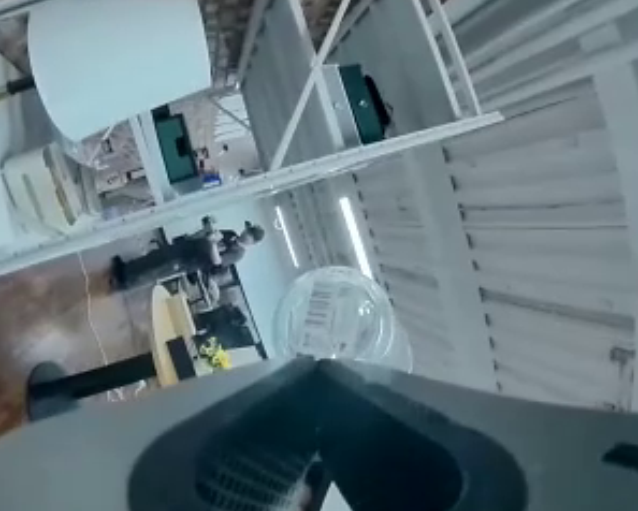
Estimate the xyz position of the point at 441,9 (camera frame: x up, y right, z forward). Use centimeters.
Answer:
(87.3, 45.6, 92.2)

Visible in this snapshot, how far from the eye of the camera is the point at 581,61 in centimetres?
113.1

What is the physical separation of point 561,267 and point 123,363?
3059 millimetres

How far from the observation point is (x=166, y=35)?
29.8 centimetres

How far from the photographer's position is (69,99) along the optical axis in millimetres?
282

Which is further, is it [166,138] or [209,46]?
[209,46]

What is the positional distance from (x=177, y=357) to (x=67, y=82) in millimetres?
1560

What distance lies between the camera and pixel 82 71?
0.886ft

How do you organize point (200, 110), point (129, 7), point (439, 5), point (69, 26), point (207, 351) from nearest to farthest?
1. point (69, 26)
2. point (129, 7)
3. point (439, 5)
4. point (207, 351)
5. point (200, 110)

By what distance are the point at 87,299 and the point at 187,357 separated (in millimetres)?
1753

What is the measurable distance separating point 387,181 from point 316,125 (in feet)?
10.40

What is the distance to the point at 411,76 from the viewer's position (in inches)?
45.41

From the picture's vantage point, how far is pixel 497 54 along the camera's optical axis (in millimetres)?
1531

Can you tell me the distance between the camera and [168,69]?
1.072 ft

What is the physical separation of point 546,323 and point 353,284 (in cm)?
311.0

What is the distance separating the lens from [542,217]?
7.338 ft

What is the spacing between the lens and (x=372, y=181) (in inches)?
168.29

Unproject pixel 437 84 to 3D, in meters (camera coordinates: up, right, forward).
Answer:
(0.614, 0.442, 1.045)

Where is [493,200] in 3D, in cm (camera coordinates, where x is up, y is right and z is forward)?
(43.7, 153.2, 263.7)

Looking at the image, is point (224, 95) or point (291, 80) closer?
point (291, 80)

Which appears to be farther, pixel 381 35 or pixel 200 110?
pixel 200 110

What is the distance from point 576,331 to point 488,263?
100.8 centimetres

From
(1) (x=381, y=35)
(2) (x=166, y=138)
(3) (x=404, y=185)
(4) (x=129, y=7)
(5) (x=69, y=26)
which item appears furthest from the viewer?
(3) (x=404, y=185)
